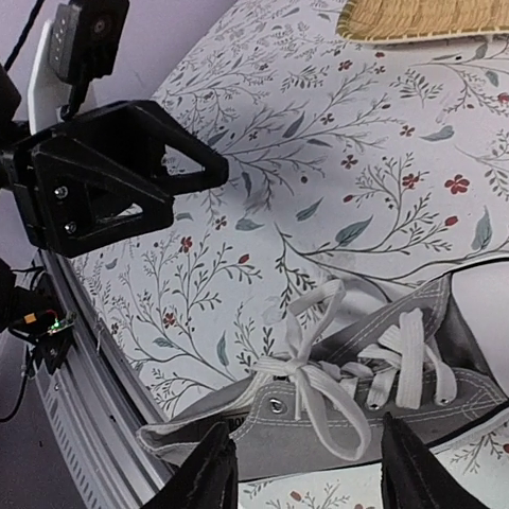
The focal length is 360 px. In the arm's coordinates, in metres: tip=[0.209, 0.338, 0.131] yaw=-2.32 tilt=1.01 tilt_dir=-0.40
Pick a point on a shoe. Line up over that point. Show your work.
Shoe: pixel (454, 355)
Spot straight below the gripper: (408, 425)
Offset right in the picture ≈ 0.035 m
Offset up in the picture ≈ 0.031 m
Picture right, in the arm's axes = (cos(yaw), sin(yaw)) = (cos(-2.32), sin(-2.32)) = (-0.681, -0.732)
Picture up, in the arm's axes = (-sin(yaw), cos(yaw)) = (0.732, -0.681)
Move = offset right × picture right + offset up × picture up = 0.035 × (-0.681, -0.732) + 0.031 × (0.732, -0.681) = (-0.001, -0.047) m
Goal = tip + move = (0.209, 0.338) + (-0.001, -0.047) = (0.208, 0.291) m
Distance to move = √((-0.001)² + (-0.047)²) = 0.047 m
Lined up already (within 0.02 m)? 0.047 ≥ 0.02, so no
